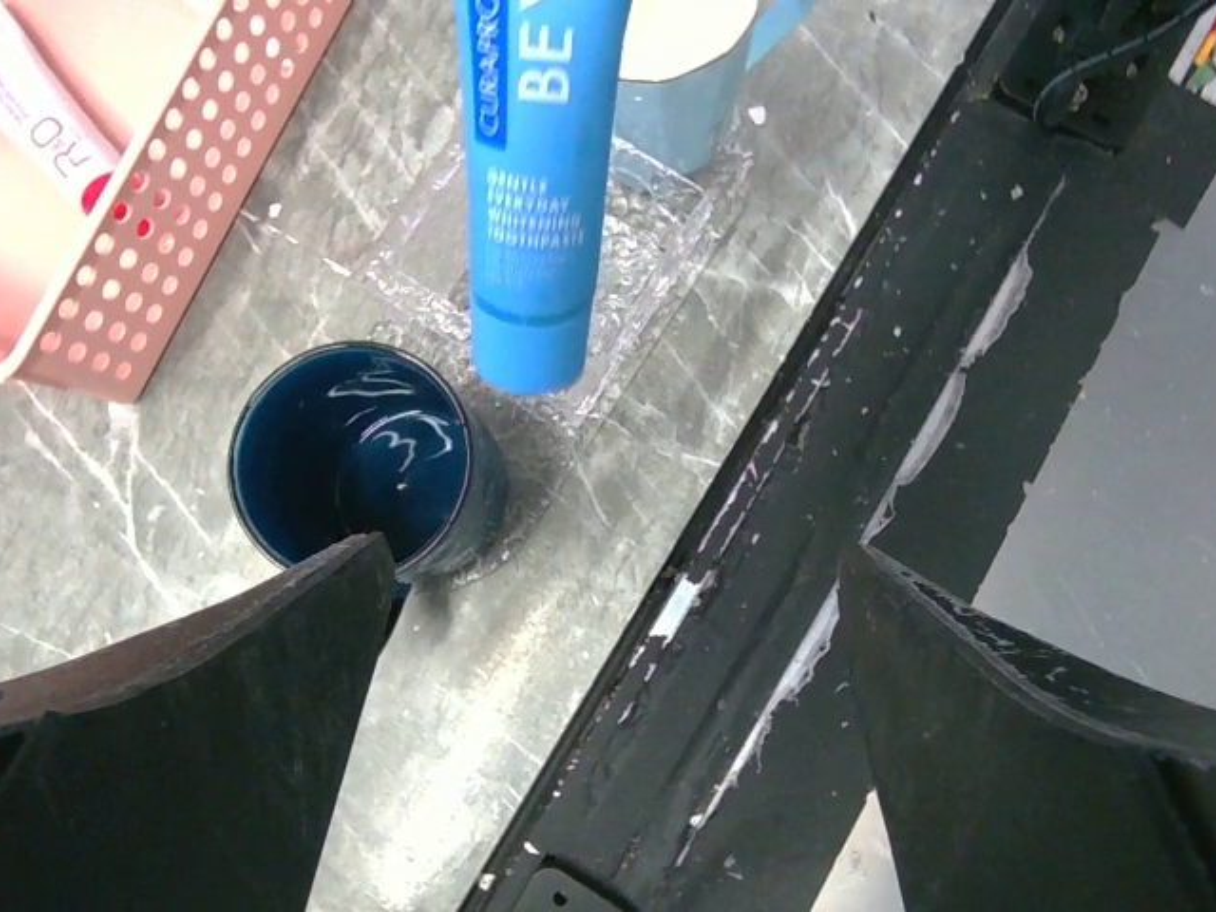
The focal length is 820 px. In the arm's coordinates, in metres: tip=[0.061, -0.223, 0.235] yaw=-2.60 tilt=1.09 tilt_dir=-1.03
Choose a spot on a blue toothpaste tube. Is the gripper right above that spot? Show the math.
Blue toothpaste tube: pixel (538, 46)
Spot straight below the gripper: (627, 603)
Error right in the picture ≈ -0.014 m
Error up in the picture ≈ 0.089 m
Picture right, in the arm's axes = (cos(yaw), sin(yaw)) = (cos(-2.60), sin(-2.60)) = (-0.857, -0.516)
Picture up, in the arm's axes = (-sin(yaw), cos(yaw)) = (0.516, -0.857)
Move = error right · picture right + error up · picture up = -0.014 · (-0.857, -0.516) + 0.089 · (0.516, -0.857) = (0.058, -0.069) m
Goal = tip + move = (0.061, -0.223) + (0.058, -0.069) = (0.119, -0.292) m
Length of the move = √(0.058² + (-0.069)²) = 0.090 m
Lined up (within 0.02 m)? 0.090 ≥ 0.02, so no
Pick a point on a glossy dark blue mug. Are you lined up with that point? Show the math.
Glossy dark blue mug: pixel (365, 455)
Spot straight below the gripper: (627, 603)
Error right in the picture ≈ -0.118 m
Error up in the picture ≈ 0.063 m
Picture right, in the arm's axes = (cos(yaw), sin(yaw)) = (cos(-2.60), sin(-2.60)) = (-0.857, -0.516)
Picture up, in the arm's axes = (-sin(yaw), cos(yaw)) = (0.516, -0.857)
Move = error right · picture right + error up · picture up = -0.118 · (-0.857, -0.516) + 0.063 · (0.516, -0.857) = (0.134, 0.007) m
Goal = tip + move = (0.061, -0.223) + (0.134, 0.007) = (0.195, -0.216) m
Length of the move = √(0.134² + 0.007²) = 0.134 m
Lined up (within 0.02 m)? 0.134 ≥ 0.02, so no
